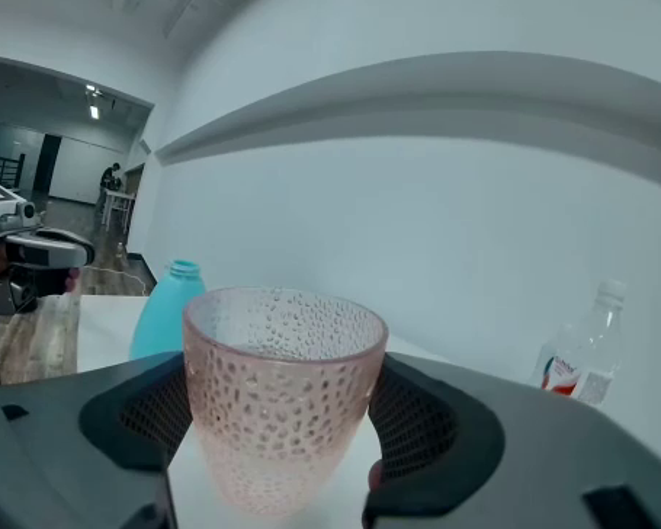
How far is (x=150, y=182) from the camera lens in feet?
7.25

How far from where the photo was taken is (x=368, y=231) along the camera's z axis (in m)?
0.68

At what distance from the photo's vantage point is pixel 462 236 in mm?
543

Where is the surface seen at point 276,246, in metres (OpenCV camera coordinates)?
(-0.223, -0.075, 0.896)

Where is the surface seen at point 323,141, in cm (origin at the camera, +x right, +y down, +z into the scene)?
(-1.4, -48.2, 79.6)

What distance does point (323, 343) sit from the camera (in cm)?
10.3

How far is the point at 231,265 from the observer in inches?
42.29

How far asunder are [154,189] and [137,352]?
10.593 feet

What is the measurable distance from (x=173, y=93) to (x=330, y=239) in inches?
134.64

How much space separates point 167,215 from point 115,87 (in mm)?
2069

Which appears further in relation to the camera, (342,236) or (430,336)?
(342,236)

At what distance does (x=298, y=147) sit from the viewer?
865 mm

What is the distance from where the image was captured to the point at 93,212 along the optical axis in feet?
10.72

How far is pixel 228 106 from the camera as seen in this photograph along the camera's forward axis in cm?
96.5

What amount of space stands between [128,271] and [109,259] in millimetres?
469

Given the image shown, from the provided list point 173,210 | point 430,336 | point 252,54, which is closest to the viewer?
point 430,336

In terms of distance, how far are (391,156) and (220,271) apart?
1031 millimetres

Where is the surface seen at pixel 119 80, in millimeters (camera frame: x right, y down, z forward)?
(-2573, -2389, 1420)

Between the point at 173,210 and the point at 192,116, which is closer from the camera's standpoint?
the point at 192,116

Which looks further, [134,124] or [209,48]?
[134,124]

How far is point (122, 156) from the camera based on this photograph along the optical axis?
135.33 inches

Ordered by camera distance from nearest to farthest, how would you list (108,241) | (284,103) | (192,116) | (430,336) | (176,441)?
(176,441)
(430,336)
(284,103)
(192,116)
(108,241)

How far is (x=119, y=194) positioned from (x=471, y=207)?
17.577 ft
